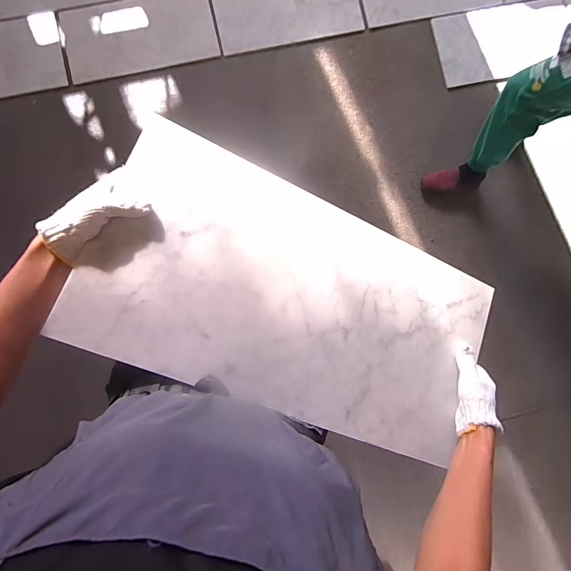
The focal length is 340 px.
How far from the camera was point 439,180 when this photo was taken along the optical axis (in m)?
1.422

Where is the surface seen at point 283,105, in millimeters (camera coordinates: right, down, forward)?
(-9, -675, 1230)

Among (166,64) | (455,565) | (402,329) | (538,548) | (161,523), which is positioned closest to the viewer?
(161,523)

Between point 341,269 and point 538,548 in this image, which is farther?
point 538,548

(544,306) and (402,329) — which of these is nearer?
(402,329)

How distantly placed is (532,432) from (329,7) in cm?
193.1

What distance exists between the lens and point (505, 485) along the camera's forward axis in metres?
1.500

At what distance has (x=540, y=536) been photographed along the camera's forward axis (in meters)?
1.458

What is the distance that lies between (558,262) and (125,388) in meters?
1.801

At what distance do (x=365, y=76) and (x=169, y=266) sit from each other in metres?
1.480

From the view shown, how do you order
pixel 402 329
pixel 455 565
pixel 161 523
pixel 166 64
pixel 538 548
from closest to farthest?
pixel 161 523 < pixel 455 565 < pixel 402 329 < pixel 166 64 < pixel 538 548

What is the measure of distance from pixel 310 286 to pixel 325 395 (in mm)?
155

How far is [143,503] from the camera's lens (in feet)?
0.630

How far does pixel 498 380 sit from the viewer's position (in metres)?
1.509

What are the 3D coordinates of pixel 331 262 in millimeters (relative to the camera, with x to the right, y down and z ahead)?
(66, -35, 493)

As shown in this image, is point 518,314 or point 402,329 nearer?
point 402,329

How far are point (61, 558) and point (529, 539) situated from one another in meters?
1.937

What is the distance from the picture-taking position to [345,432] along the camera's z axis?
491mm

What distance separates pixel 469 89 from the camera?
1409mm

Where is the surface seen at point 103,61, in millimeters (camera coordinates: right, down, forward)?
(-746, -917, 1299)

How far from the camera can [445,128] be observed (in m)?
1.477

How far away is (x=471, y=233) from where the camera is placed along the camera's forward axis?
1.493m

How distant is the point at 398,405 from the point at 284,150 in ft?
3.360
